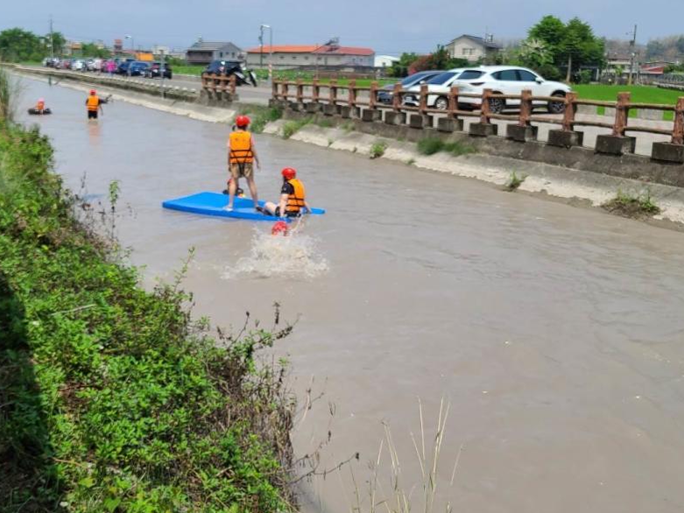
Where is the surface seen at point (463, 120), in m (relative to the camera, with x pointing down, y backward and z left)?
(-3.63, -22.75, -3.24)

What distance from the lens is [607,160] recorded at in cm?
1621

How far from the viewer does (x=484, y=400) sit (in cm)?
695

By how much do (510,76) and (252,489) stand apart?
79.3ft

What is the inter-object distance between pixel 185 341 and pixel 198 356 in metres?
0.39

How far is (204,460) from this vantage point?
14.9 ft

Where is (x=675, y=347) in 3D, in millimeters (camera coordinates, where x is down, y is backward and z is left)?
(913, -8533, -3320)

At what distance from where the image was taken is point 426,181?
1948 cm

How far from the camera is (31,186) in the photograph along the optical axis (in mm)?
10453

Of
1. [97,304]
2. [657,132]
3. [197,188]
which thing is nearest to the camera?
[97,304]

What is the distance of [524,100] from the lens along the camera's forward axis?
19.0 m

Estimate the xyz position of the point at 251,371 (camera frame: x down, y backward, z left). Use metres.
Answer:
(0.81, -5.91, 0.63)

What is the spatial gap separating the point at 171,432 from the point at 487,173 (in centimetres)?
1525

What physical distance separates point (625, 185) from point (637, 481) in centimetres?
1065

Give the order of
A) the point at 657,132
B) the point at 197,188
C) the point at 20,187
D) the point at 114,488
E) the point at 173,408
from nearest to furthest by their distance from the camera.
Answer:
the point at 114,488
the point at 173,408
the point at 20,187
the point at 657,132
the point at 197,188

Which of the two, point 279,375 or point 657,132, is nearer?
point 279,375

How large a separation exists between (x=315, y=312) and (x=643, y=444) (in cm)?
393

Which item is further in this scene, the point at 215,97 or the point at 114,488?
the point at 215,97

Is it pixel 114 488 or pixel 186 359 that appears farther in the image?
pixel 186 359

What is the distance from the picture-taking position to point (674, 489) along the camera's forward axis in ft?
18.6

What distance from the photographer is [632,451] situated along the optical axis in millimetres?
6181

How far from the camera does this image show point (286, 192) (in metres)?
12.7

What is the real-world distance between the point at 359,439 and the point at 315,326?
2.68 metres
